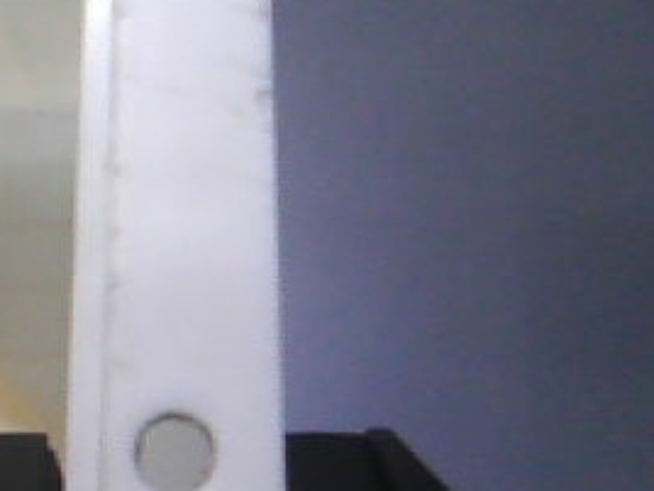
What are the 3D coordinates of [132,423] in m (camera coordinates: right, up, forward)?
(-0.014, -0.013, 0.090)

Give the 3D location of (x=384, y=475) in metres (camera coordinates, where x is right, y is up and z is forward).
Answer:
(0.004, -0.019, 0.101)

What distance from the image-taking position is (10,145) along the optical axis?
14.06 inches

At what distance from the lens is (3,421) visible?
0.261m

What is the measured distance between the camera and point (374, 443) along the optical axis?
105mm

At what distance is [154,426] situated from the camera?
0.090 m

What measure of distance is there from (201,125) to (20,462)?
0.033 m

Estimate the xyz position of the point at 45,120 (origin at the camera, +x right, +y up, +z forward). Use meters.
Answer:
(-0.086, 0.038, 0.362)

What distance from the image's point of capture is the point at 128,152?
10.0 centimetres

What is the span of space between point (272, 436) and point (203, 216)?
0.019 metres

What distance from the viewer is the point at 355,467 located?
102mm

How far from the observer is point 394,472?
10.1 centimetres

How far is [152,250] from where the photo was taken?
9.7 cm

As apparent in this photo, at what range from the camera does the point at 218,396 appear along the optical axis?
9.1 centimetres
